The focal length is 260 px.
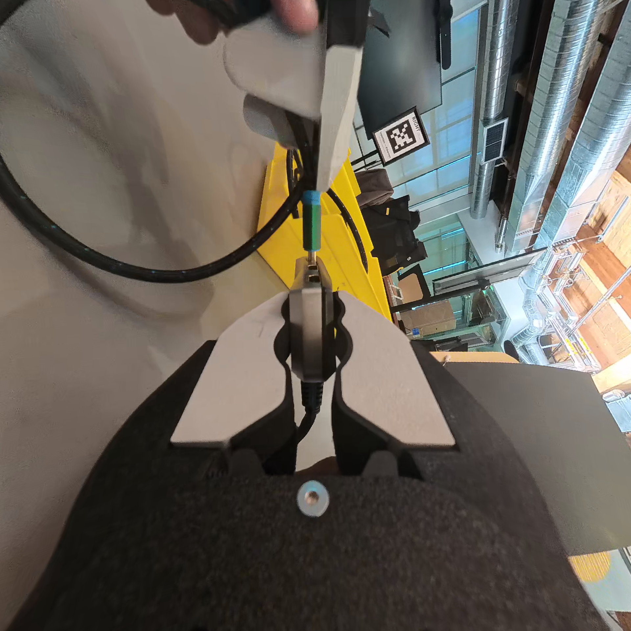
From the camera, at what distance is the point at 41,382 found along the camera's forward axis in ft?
0.340

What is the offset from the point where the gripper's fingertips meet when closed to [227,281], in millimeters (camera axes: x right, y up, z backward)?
(-76, 19, -87)

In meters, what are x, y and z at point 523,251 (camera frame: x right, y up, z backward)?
(3.842, 1.189, -4.901)

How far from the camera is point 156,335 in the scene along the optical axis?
0.155 m

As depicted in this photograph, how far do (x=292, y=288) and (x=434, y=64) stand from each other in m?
4.303

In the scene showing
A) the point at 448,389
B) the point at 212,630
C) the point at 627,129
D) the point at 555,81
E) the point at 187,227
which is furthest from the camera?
the point at 555,81

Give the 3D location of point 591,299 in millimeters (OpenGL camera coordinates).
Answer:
(4430, 261, -4251)

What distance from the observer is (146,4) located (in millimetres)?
229

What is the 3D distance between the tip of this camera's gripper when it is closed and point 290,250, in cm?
16.0

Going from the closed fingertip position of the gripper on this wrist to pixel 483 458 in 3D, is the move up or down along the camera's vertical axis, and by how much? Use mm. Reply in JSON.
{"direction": "down", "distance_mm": 42}

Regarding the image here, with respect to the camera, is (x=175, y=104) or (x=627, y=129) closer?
(x=175, y=104)

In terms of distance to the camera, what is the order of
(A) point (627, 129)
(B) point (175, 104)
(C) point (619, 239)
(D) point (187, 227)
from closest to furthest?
(D) point (187, 227)
(B) point (175, 104)
(A) point (627, 129)
(C) point (619, 239)

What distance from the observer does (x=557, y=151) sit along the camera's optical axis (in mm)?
3234

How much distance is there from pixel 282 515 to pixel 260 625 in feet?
0.042

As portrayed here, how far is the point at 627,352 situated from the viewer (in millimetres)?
3803

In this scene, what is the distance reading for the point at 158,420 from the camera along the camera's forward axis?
0.067 m

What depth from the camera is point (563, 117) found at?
2.902 metres

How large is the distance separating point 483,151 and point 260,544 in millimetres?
6052

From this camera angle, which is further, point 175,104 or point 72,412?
point 175,104

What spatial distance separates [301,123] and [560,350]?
6556 millimetres

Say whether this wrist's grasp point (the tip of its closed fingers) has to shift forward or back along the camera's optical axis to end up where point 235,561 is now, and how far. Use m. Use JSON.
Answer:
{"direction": "back", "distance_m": 0.102}

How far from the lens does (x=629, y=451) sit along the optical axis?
51.9cm

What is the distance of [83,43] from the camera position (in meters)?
0.162

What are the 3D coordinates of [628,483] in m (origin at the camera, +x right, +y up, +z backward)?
(0.559, -0.300, -0.473)

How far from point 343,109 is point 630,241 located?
16.604 ft

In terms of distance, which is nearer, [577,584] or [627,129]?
[577,584]

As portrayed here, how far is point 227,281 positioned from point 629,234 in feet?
16.608
